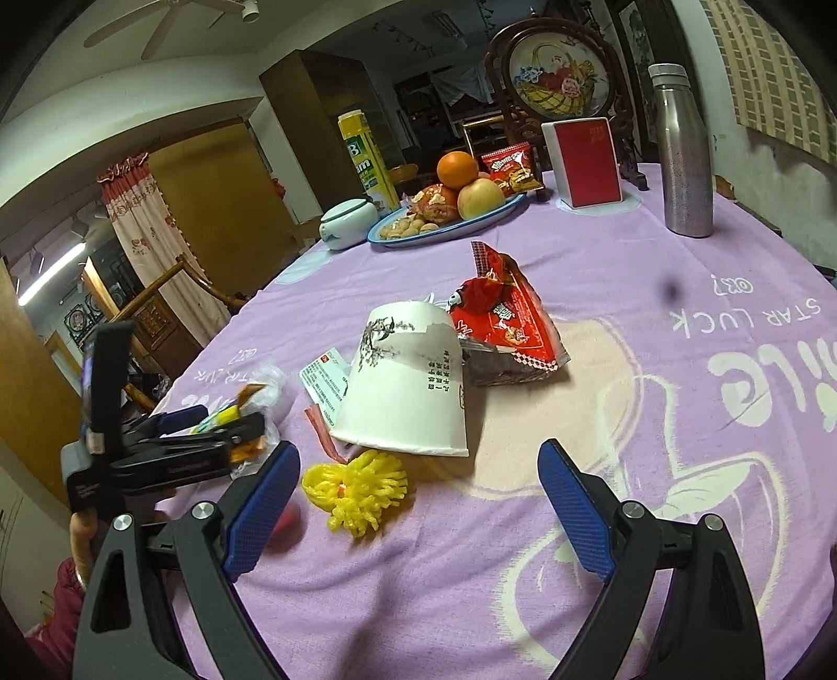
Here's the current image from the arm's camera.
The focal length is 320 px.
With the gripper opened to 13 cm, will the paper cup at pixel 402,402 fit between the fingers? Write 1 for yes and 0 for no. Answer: 1
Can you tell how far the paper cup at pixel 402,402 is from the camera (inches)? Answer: 6.4 in.
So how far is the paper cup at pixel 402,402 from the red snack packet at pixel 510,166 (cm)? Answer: 51.3 cm.
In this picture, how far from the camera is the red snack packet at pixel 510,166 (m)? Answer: 0.485 m.
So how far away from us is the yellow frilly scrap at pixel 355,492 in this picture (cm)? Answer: 15.3 cm.
